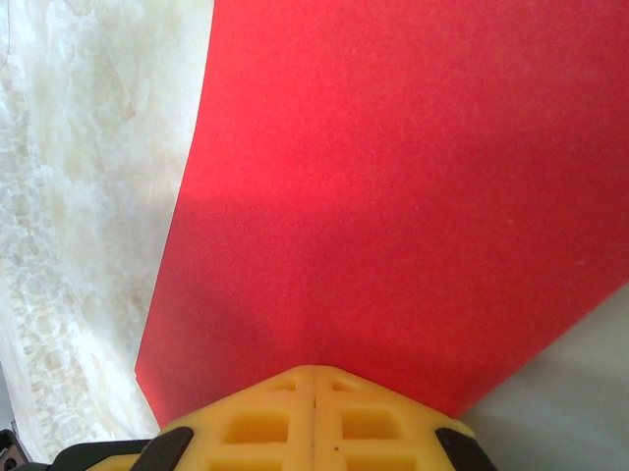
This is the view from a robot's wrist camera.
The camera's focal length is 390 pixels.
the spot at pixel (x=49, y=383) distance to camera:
306 millimetres.
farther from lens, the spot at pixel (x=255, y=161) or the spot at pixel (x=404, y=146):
The spot at pixel (x=255, y=161).
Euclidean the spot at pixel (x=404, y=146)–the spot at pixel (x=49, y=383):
355 millimetres.
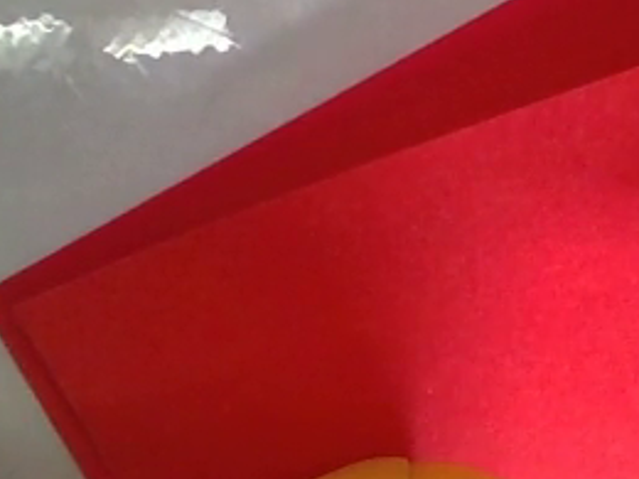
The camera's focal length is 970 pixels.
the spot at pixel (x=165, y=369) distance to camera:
80 millimetres.
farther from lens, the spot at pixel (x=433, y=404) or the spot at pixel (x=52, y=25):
The spot at pixel (x=433, y=404).
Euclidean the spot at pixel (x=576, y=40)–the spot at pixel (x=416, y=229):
25 millimetres.
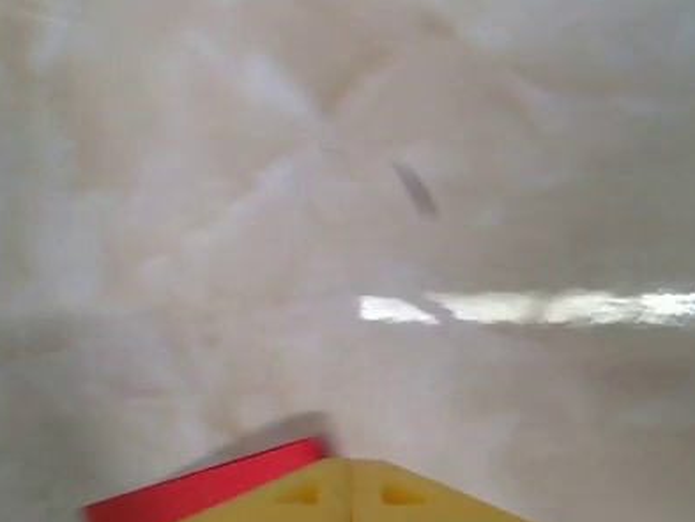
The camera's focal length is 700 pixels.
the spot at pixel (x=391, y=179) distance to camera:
138 millimetres.
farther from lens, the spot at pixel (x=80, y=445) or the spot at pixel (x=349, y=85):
The spot at pixel (x=80, y=445).
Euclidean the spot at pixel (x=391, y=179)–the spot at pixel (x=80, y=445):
123 millimetres.
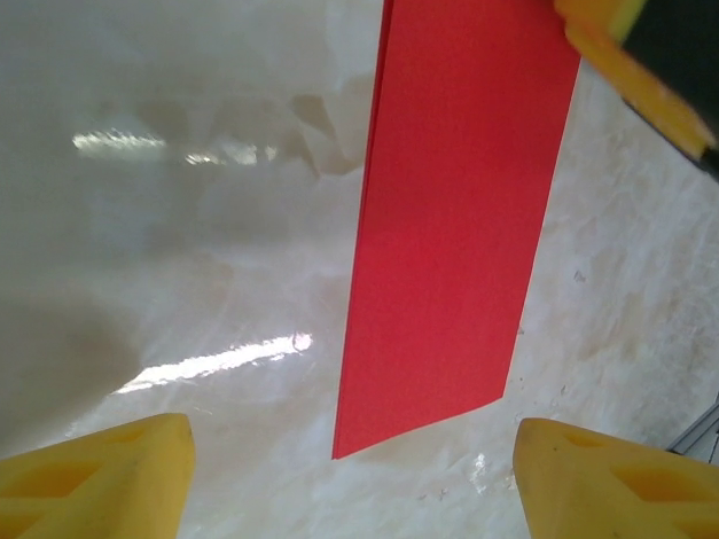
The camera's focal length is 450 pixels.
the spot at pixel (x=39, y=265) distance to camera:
87 millimetres.
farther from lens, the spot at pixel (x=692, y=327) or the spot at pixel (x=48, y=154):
The spot at pixel (x=692, y=327).
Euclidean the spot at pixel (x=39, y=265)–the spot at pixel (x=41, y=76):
35 millimetres.
